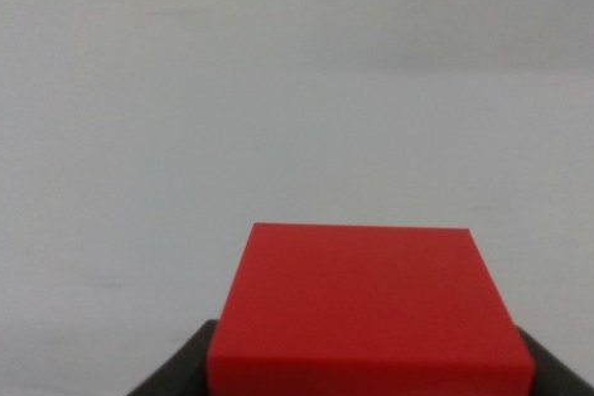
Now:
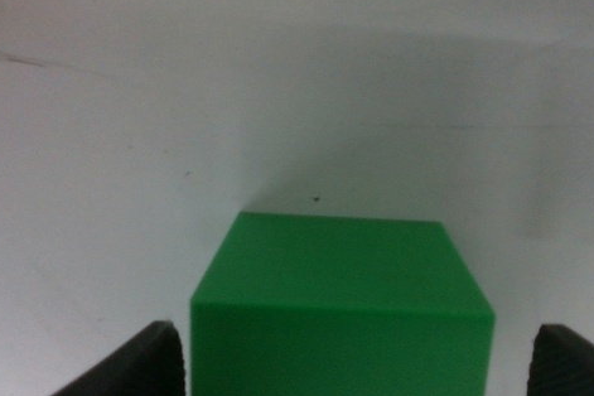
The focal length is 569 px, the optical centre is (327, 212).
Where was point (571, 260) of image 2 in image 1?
out of view
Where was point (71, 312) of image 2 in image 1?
out of view
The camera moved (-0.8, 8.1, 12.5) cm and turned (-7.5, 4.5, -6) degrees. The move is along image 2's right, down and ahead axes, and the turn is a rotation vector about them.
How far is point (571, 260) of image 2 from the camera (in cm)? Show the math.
Match in image 1: out of view, so can't triangulate
Depth by eye ≈ 15.2 cm
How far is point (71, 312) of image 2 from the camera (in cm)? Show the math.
Match in image 1: out of view, so can't triangulate
Depth by eye ≈ 16.1 cm
